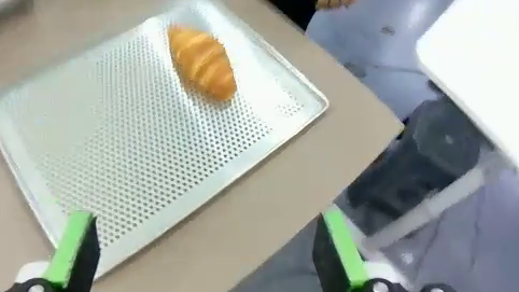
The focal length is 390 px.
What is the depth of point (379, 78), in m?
1.777
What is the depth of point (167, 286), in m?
0.403
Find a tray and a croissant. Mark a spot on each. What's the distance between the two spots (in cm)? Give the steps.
Tray: pixel (130, 142), depth: about 49.6 cm
Croissant: pixel (201, 60), depth: about 52.6 cm
Offset across the image: about 14.2 cm
Depth offset = 52.6 - 49.6 = 3.0 cm
Distance = sqrt(offset across the image^2 + depth offset^2) = sqrt(14.2^2 + 3.0^2) = 14.5 cm
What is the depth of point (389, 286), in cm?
9.0
